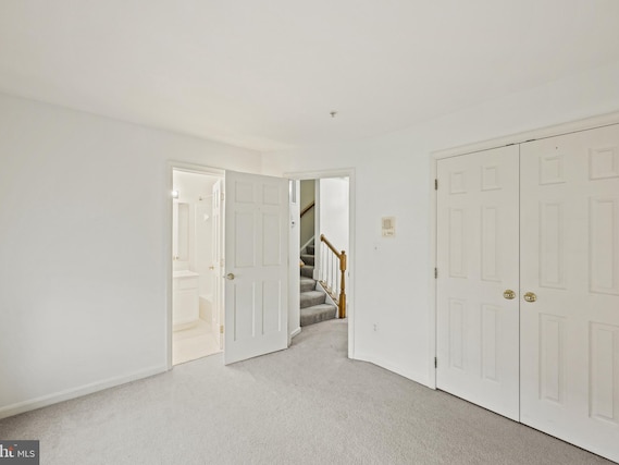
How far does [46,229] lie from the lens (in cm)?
255

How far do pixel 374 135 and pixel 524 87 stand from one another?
4.58 feet

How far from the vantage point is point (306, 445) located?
80.7 inches

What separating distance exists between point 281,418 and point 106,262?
79.9 inches

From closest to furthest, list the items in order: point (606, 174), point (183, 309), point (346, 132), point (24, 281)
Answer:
point (606, 174) → point (24, 281) → point (346, 132) → point (183, 309)

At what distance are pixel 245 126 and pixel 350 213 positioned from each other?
1.45m

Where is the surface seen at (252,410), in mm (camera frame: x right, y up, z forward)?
(-444, -1395, 2465)

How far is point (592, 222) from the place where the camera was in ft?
6.57

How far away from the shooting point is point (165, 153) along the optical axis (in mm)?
3188

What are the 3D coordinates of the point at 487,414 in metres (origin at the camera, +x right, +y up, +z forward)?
(1.39, -1.41, 2.41)

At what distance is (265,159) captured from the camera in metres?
4.05

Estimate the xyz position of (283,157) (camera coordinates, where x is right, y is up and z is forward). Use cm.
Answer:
(-33, 94, 394)

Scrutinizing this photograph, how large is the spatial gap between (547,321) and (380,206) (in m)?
1.72

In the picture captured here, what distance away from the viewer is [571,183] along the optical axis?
82.0 inches

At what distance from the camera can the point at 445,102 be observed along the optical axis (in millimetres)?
2514

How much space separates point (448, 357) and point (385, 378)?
2.12 feet

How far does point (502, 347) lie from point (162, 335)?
10.1 feet

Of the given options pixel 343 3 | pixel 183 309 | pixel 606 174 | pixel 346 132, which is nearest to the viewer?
pixel 343 3

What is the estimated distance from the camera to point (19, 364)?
2.45 m

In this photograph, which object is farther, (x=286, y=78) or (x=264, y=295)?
(x=264, y=295)

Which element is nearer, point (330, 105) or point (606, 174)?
point (606, 174)

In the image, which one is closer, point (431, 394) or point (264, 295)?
point (431, 394)

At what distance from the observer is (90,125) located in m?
2.76
